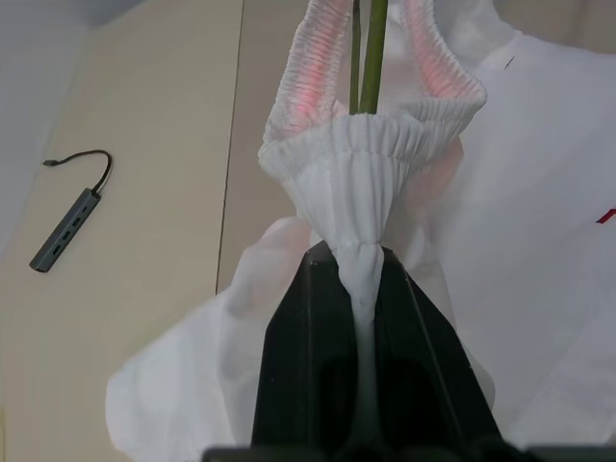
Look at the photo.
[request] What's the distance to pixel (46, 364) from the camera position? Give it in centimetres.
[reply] about 37.2 cm
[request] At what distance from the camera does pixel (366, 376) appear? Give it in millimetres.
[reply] about 64 mm
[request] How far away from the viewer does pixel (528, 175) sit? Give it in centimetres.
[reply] about 22.6 cm
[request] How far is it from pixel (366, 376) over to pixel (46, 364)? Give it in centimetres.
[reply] about 42.3 cm
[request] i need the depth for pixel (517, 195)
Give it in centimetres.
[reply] about 22.4 cm
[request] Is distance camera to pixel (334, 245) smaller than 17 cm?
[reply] yes
